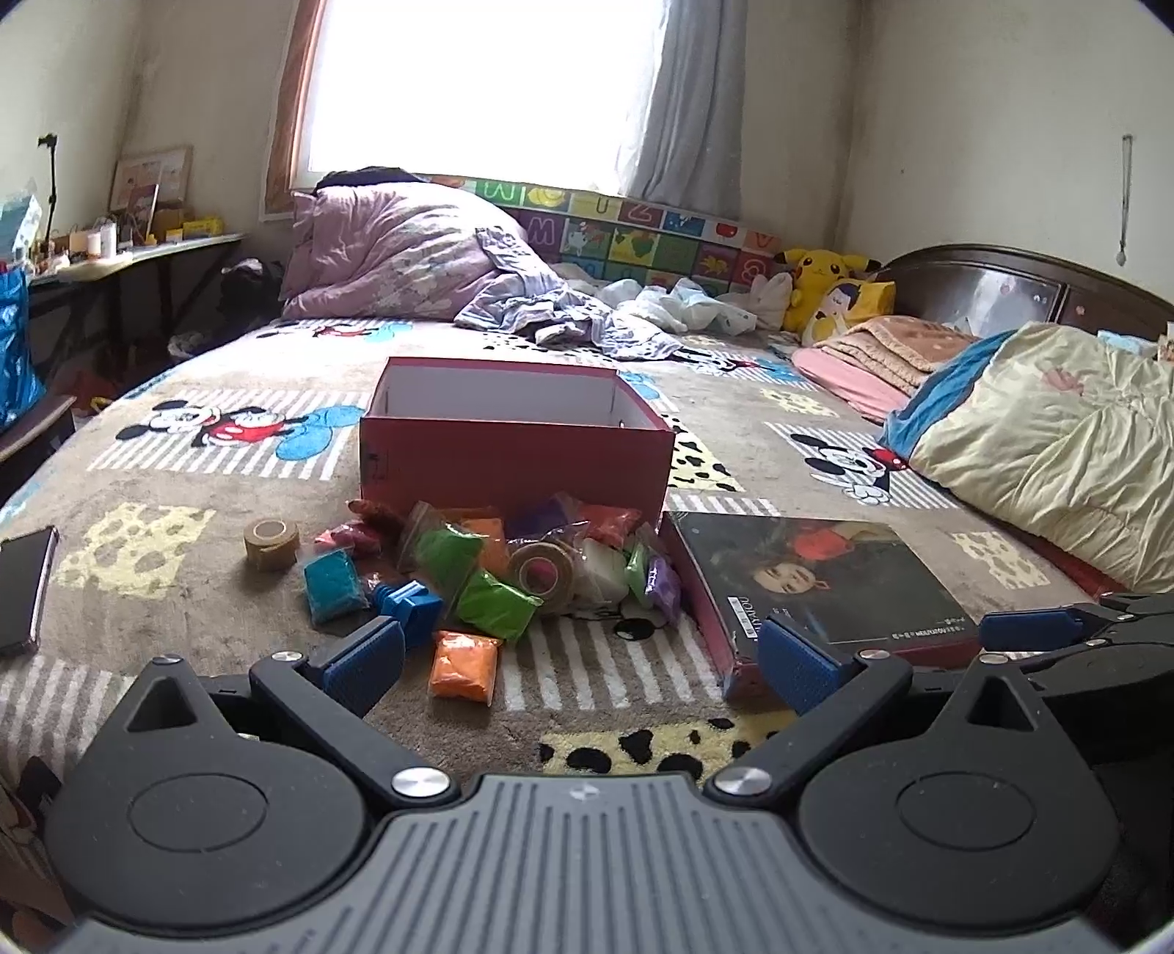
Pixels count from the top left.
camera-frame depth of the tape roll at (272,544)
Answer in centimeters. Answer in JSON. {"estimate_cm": 38.6}
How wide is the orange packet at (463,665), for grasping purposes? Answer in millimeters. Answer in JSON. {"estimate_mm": 42}
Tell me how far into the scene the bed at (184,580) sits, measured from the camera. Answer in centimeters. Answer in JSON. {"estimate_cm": 35.2}
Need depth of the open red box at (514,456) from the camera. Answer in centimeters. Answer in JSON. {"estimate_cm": 46.4}
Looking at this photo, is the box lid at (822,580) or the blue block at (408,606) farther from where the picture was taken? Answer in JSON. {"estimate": "box lid"}
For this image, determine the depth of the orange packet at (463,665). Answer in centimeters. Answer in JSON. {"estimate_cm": 33.2}
